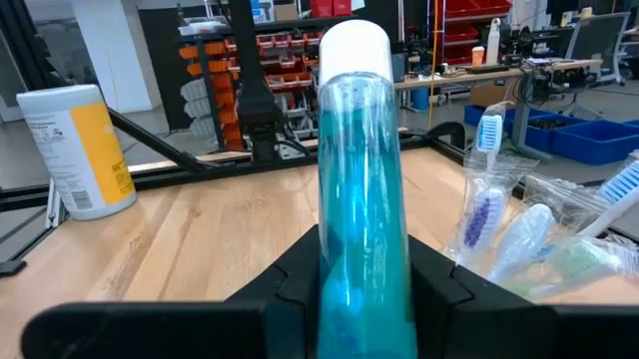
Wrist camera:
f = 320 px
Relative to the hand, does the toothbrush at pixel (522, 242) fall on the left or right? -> Right.
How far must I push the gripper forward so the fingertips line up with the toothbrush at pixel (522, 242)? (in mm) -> 26 mm.
